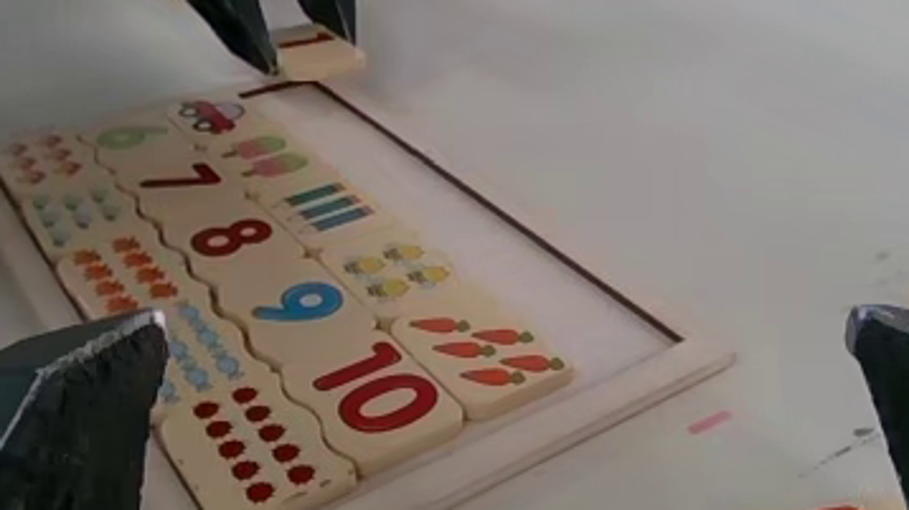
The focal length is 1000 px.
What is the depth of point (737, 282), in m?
0.25
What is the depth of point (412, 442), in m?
0.20
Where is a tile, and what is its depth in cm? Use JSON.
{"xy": [247, 450], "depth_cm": 19.4}
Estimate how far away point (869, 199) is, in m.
0.28
